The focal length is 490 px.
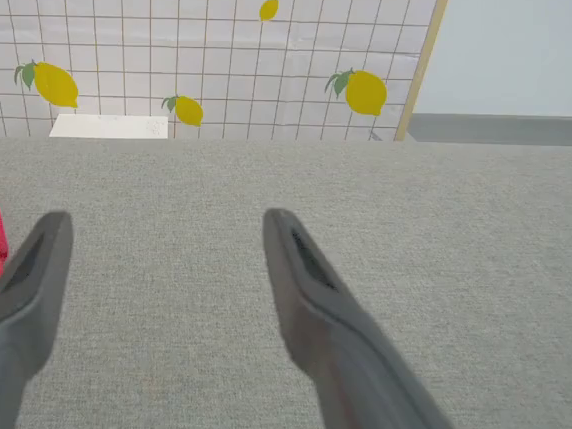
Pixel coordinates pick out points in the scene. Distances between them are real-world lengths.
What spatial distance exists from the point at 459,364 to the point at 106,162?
28.9 cm

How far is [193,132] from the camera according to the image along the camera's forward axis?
3.274ft

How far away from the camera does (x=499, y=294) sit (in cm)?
34.0

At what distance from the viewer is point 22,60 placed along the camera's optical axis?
82.9cm

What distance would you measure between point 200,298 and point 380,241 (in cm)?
13.6

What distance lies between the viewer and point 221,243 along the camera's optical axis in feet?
1.103

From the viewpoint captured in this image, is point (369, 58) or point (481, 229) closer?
point (481, 229)

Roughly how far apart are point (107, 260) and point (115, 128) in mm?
660

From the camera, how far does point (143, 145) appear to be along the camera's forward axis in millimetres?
432

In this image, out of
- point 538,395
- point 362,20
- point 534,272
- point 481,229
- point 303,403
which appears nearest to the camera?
point 303,403

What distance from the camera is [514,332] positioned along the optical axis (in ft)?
1.038

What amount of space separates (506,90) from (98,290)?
4.010 ft

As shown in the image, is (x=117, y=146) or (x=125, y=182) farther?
(x=117, y=146)

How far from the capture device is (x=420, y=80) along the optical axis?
1022 millimetres

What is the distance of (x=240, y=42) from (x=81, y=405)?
79.4 cm

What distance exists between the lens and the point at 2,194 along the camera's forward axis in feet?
1.128

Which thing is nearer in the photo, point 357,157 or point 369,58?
point 357,157

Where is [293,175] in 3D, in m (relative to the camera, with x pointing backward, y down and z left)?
(-0.424, -0.033, -0.004)

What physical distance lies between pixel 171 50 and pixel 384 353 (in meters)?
0.884

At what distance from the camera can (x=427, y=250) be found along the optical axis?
1.198 feet

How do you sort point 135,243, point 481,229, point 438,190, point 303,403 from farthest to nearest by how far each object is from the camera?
point 438,190, point 481,229, point 135,243, point 303,403

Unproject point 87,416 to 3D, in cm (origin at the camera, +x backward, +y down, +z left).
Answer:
(-22.2, 9.7, 9.2)

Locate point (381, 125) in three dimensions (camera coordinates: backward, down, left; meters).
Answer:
(-1.069, -0.180, -0.182)
